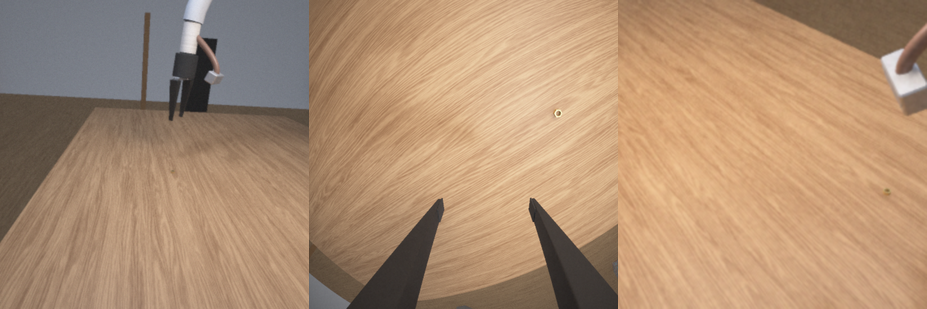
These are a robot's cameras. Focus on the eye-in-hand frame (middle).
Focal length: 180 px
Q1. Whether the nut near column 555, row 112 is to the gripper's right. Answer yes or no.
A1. Yes

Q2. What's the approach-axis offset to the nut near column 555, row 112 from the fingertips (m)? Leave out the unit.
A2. 0.108

